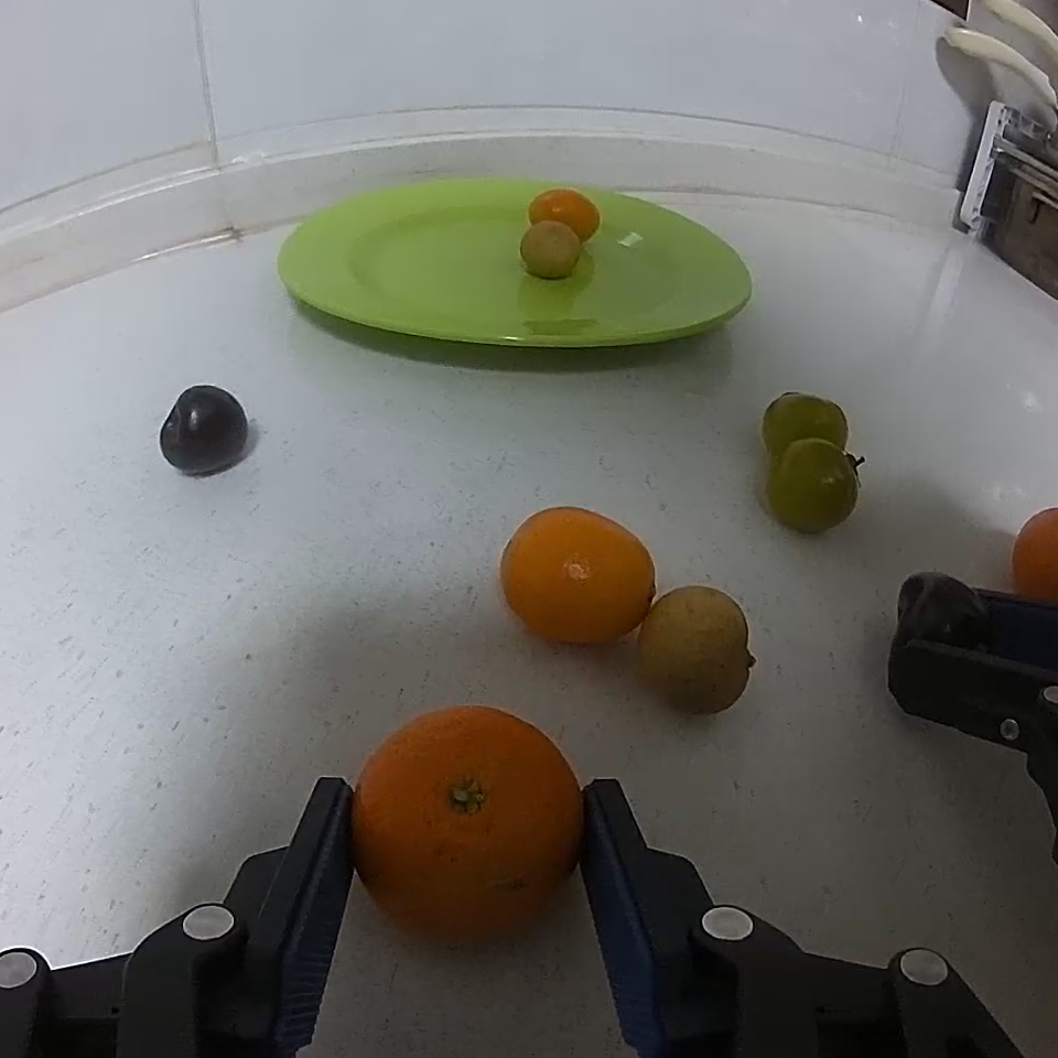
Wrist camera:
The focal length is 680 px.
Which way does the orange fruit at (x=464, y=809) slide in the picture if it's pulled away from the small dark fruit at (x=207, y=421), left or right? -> Right.
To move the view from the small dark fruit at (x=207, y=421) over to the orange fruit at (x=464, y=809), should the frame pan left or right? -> Right.
